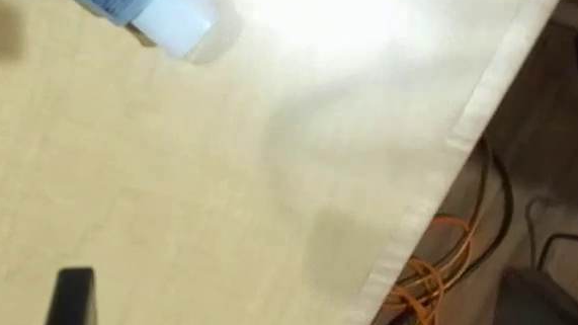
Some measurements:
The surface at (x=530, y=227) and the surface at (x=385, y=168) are 1105 mm apart.
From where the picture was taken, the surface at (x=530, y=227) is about 1423 mm away.
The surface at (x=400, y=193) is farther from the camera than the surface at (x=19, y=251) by 60 mm.
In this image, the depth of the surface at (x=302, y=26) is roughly 350 mm.
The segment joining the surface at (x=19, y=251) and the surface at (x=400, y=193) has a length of 196 mm.
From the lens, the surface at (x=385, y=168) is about 392 mm away.
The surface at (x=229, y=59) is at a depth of 343 mm.
